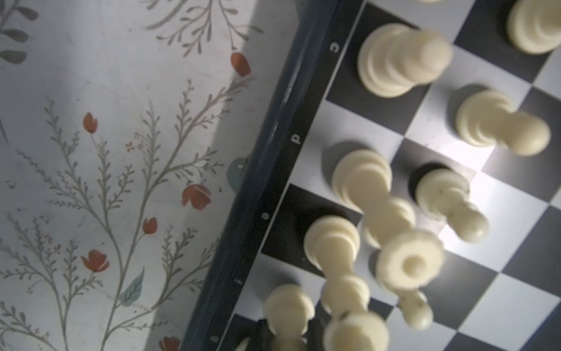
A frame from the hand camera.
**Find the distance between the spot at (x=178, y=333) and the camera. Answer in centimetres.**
15.0cm

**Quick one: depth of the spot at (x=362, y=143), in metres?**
0.094m

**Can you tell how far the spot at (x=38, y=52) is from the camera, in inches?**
4.3in

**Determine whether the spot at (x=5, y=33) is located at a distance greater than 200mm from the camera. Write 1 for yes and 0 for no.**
0

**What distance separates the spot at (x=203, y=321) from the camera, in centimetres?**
11.8cm

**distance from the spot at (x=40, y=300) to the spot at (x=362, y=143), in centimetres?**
16.0cm

